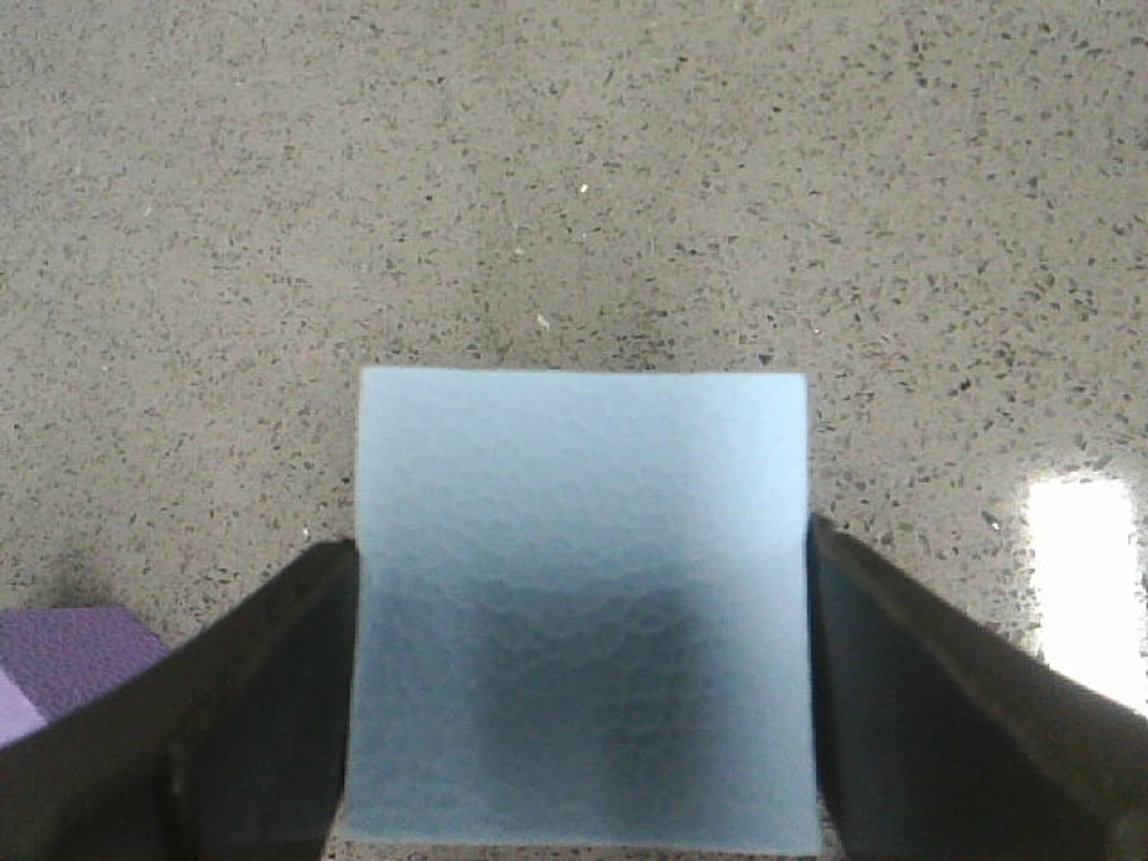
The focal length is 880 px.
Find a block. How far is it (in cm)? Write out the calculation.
Pixel: (583, 655)
Endpoints: (361, 608), (805, 614)
Size in pixels = sqrt((805 - 361)^2 + (614 - 608)^2) = 444 px
True size: about 5.5 cm
Distance from the camera = focal length * true size / size in pixels = 880 * 5.5 / 444 = 10.9 cm
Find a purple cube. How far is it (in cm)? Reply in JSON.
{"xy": [61, 655], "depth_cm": 23.3}
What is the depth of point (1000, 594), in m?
0.215
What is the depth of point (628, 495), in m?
0.111
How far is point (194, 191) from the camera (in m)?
0.308
